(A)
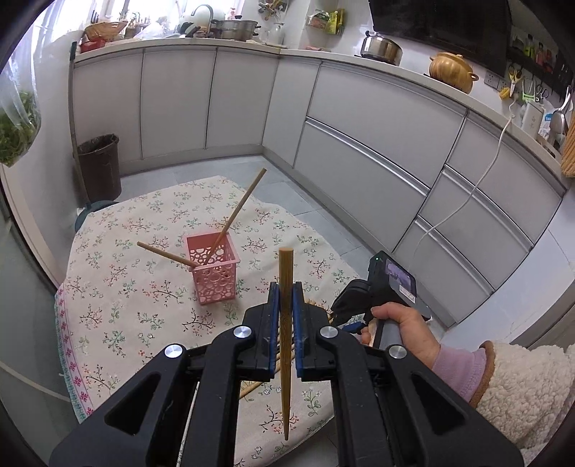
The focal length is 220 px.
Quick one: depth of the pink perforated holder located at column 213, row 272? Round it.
12 in
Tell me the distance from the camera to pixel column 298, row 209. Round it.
44 in
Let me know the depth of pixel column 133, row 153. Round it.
38 in
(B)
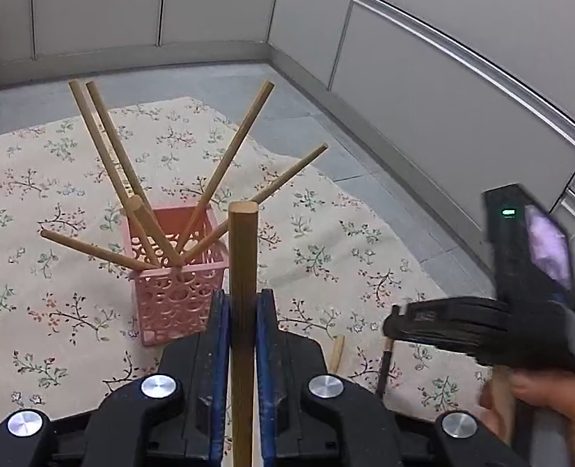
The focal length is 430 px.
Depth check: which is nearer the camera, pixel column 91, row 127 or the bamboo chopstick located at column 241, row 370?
the bamboo chopstick located at column 241, row 370
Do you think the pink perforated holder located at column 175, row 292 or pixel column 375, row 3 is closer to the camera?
the pink perforated holder located at column 175, row 292
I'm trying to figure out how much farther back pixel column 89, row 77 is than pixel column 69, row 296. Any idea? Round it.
32 in
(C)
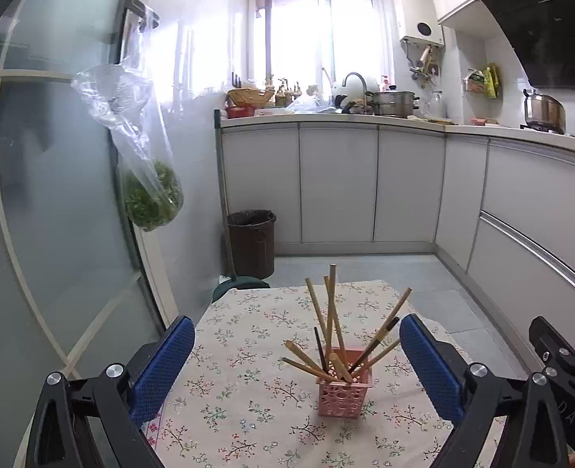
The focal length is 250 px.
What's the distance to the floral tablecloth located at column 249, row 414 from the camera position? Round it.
13 in
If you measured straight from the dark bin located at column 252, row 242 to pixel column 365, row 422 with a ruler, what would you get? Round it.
37 in
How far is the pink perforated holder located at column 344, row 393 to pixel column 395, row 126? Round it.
50 in
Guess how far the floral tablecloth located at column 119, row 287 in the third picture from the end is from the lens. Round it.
13 in
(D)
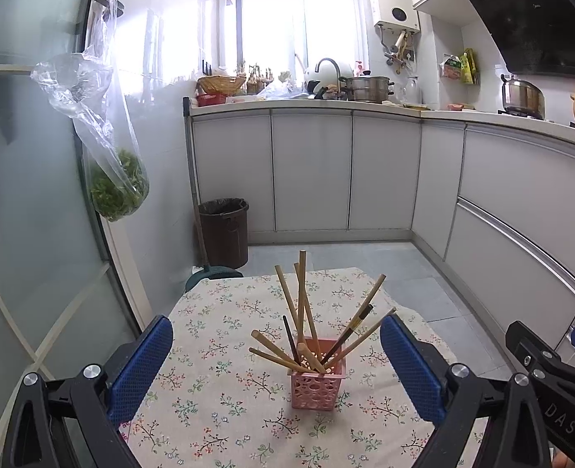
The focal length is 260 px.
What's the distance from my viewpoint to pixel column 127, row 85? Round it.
22 in
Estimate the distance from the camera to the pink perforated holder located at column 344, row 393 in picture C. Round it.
12 in
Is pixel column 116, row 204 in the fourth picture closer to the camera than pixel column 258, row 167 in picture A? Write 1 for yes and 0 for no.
1
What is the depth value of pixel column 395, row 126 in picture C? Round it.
45 in
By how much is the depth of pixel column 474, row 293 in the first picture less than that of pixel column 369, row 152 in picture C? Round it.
25 in
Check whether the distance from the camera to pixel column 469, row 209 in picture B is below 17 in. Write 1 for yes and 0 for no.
0
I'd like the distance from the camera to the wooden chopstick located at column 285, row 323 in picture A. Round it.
5 in
